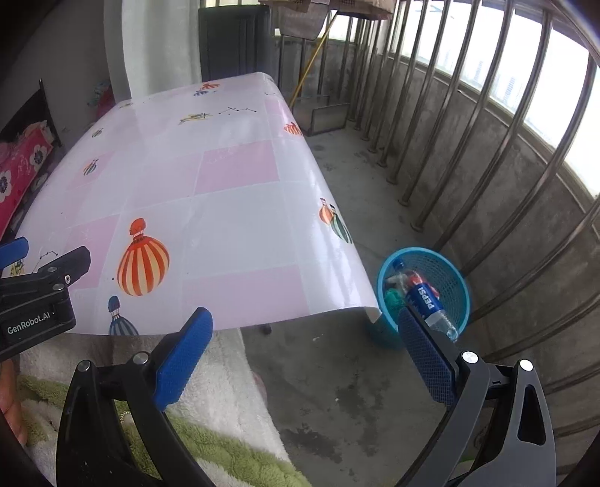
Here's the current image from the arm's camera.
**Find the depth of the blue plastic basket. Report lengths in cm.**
The blue plastic basket sits about 47.8 centimeters away.

